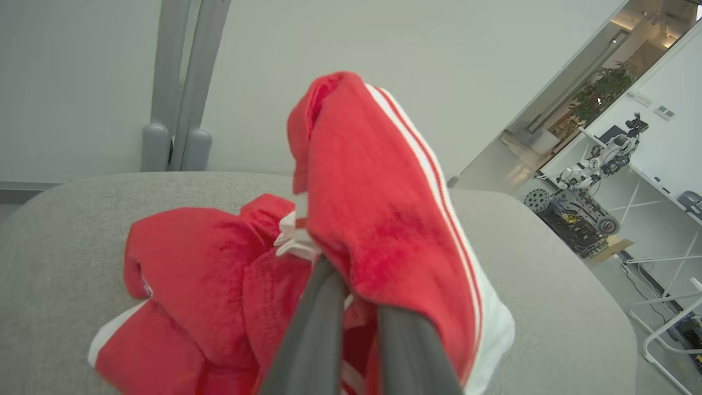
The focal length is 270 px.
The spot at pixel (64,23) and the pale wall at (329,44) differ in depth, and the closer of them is the spot at pixel (64,23).
